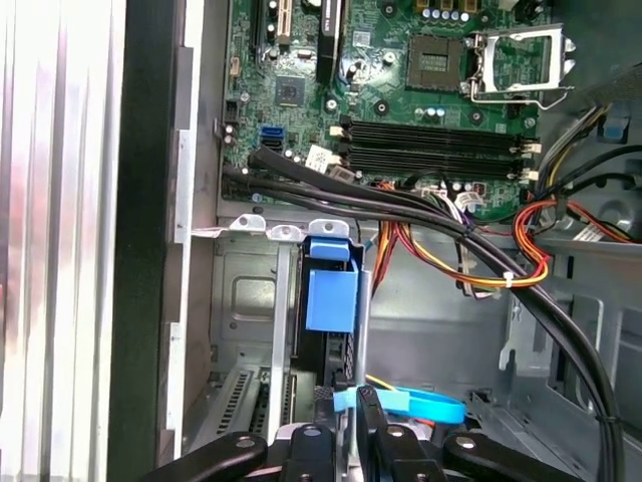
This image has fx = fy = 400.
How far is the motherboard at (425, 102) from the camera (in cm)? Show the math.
Physical span: about 24.2 cm
Edge pixels: (226, 86), (536, 111)
Span in pixels = sqrt((536 - 226)^2 + (111 - 86)^2) = 311 px
Distance = focal length * physical span / span in pixels = 400 * 24.2 / 311 = 31.1 cm
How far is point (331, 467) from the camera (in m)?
0.09
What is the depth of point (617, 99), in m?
0.28
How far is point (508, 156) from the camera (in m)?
0.31
